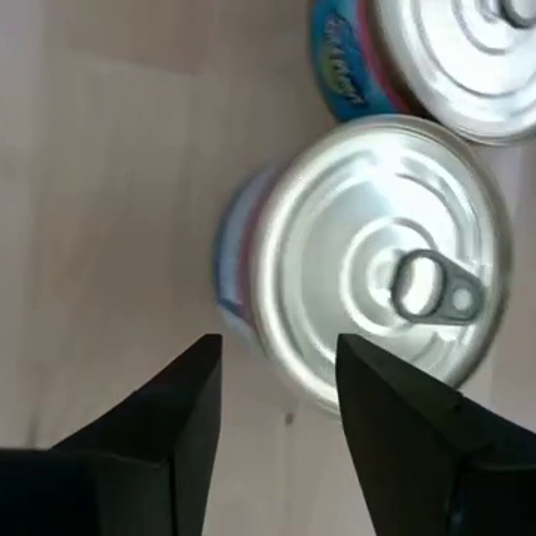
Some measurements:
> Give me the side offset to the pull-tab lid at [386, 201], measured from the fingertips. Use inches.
right 1.3
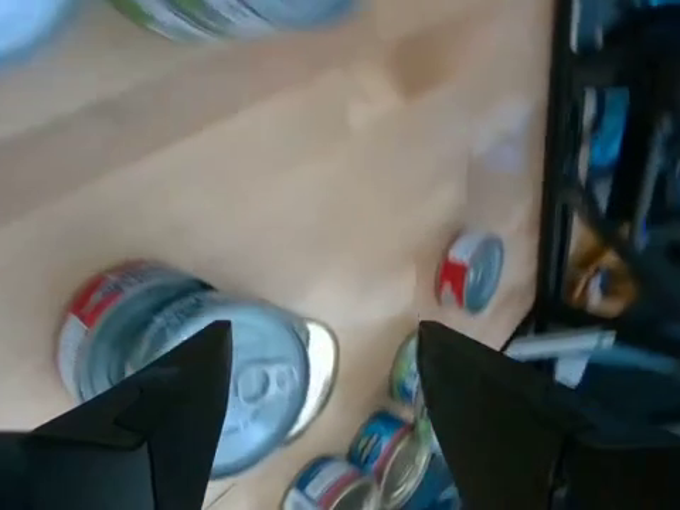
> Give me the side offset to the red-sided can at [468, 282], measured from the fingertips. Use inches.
right 6.4
